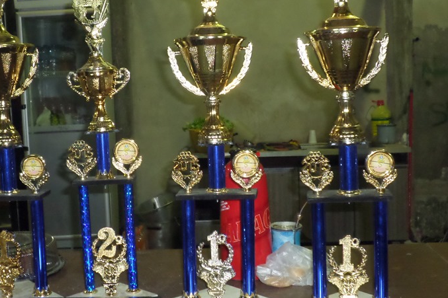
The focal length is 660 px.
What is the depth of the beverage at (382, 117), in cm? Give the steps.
Edge pixels: (376, 100), (376, 139)
Physical span ≈ 26.1 cm
Apparent span = 139 − 100 = 39 px
Distance = focal length × physical span / apparent span = 660 × 26.1 / 39 = 441.7 cm
